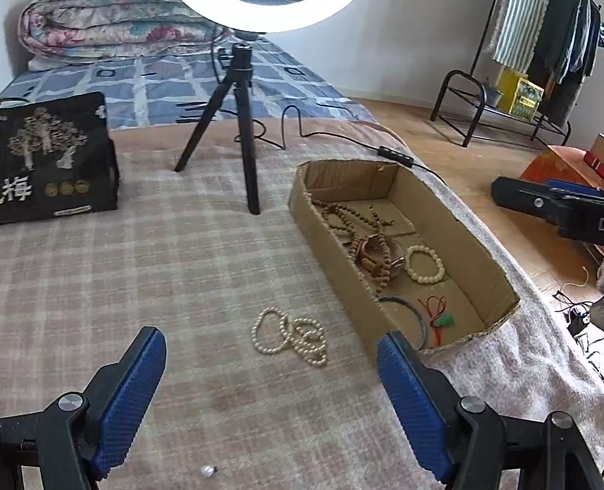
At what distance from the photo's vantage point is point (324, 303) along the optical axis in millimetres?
335

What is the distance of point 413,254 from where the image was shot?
0.414m

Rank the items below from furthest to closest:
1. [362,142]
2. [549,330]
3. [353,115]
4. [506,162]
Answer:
[506,162] → [353,115] → [362,142] → [549,330]

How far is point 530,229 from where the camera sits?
125.4 cm

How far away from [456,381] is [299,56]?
1.728 meters

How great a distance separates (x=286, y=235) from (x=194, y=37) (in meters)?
0.931

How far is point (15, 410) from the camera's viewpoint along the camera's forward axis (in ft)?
0.581

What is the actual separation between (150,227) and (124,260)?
0.185ft

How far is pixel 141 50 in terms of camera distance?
889mm

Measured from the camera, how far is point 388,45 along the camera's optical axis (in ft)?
5.604

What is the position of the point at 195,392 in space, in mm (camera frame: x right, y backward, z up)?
(-81, -241, -116)

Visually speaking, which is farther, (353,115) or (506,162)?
(506,162)

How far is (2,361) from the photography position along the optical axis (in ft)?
0.653

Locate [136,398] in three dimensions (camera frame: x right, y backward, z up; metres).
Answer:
(-0.045, -0.081, -0.043)

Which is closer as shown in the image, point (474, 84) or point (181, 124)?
point (181, 124)

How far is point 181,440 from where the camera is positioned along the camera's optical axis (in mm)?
211

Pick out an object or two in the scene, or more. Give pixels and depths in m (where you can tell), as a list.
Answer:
- single loose bead (207,472): 0.196 m
- pearl necklace (289,335)
- black tripod (244,127): 0.382 m
- box (461,226): 0.382 m
- black snack bag (26,160): 0.281 m

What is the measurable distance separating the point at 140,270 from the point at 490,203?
4.640ft
